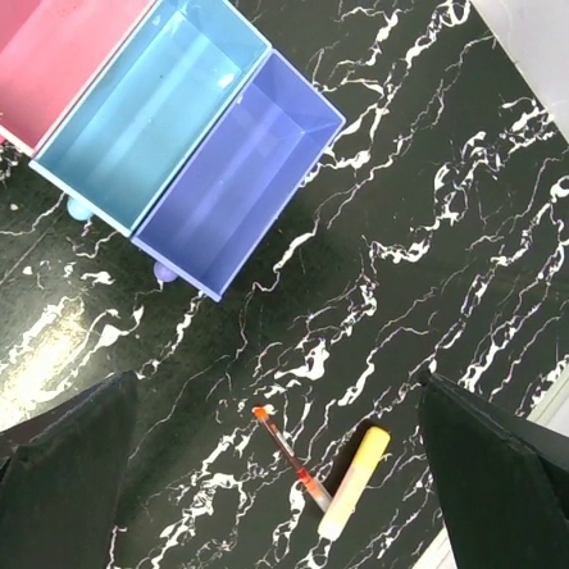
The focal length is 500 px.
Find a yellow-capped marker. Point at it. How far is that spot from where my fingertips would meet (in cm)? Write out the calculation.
Where the fingertips would meet: at (273, 378), depth ≈ 14.9 cm
Yellow-capped marker: at (374, 442), depth ≈ 49.6 cm
Ahead = object depth - fingertip depth = 49.6 - 14.9 = 34.7 cm
Right of the fingertips ≈ 9.6 cm
Down from the fingertips ≈ 10.9 cm
Total distance = √(ahead² + right² + down²) = √(34.7² + 9.6² + 10.9²) = 37.6 cm
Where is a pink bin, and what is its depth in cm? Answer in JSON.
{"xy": [16, 60], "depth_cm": 35.9}
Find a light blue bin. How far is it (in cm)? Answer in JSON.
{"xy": [187, 60], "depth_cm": 39.6}
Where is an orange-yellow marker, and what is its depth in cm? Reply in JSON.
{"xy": [315, 487], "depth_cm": 49.6}
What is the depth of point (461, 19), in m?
0.47
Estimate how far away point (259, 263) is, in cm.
44.6
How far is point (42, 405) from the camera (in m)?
0.41
